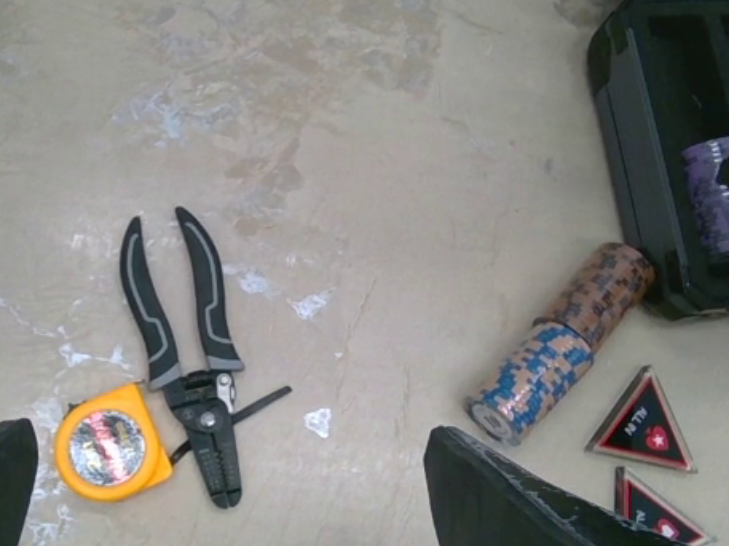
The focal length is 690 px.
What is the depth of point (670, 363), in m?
0.440
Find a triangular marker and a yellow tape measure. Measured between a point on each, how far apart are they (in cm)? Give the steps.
Triangular marker: at (637, 435), depth ~ 42.0 cm
Yellow tape measure: at (112, 458), depth ~ 36.9 cm
Offset across the image ~ 31.1 cm
Depth offset = 42.0 - 36.9 = 5.1 cm
Total distance = sqrt(offset across the image**2 + depth offset**2) = sqrt(31.1**2 + 5.1**2) = 31.5 cm
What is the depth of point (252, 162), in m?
0.438
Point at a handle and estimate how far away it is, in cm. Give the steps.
Position in the image: (211, 296)
Edge pixels: (191, 214), (226, 368)
Apparent size = sqrt((226 - 191)**2 + (368 - 214)**2) = 158 px
True size ~ 9.6 cm
Depth = focal length * true size / apparent size = 690 * 9.6 / 158 = 41.9 cm
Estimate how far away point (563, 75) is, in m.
0.479
